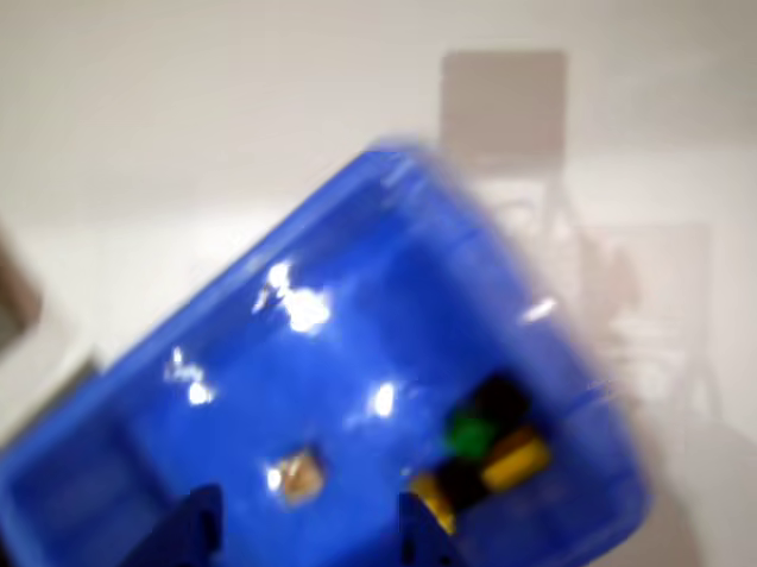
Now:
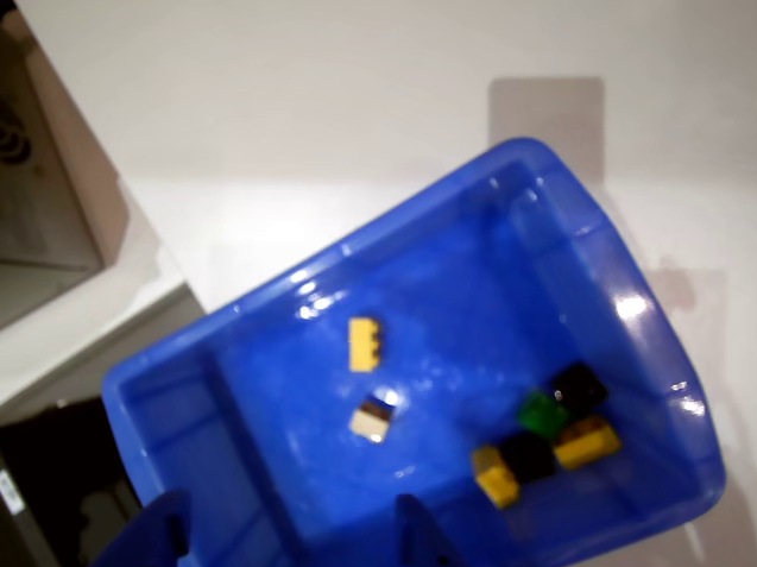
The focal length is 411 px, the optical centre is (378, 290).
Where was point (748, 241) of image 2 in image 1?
[669, 219]
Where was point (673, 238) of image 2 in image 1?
[590, 227]
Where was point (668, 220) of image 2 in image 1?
[582, 209]
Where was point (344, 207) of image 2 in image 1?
[248, 244]
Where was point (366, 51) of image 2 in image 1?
[244, 76]
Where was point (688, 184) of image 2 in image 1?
[597, 169]
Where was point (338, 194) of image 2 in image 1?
[240, 231]
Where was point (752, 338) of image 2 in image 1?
[692, 318]
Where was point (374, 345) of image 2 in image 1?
moved
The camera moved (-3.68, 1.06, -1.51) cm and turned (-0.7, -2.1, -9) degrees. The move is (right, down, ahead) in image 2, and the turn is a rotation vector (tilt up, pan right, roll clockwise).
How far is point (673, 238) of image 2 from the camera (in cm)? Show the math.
Match in image 1: (590, 227)
Lens distortion: small
Without the rotation = (590, 227) rotated by (0.7, 2.1, 9) degrees = (618, 256)
Shift in x = 618 - 673 = -55 px
Pixels from centre = 618 - 378 = 240 px
Depth = (focal length · move right - pixels from centre · move ahead) / shift = (411 · (-3.68) - 240 · (-1.51)) / (-55) = (-1512.48 - (-362.4)) / (-55) = -1150.08 / (-55) = 20.9 cm
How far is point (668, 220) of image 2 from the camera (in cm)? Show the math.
Match in image 1: (582, 209)
Lens distortion: small
Without the rotation = (582, 209) rotated by (0.7, 2.1, 9) degrees = (612, 237)
Shift in x = 612 - 668 = -56 px
Pixels from centre = 612 - 378 = 234 px
Depth = (focal length · move right - pixels from centre · move ahead) / shift = (411 · (-3.68) - 234 · (-1.51)) / (-56) = (-1512.48 - (-353.34)) / (-56) = -1159.14 / (-56) = 20.7 cm
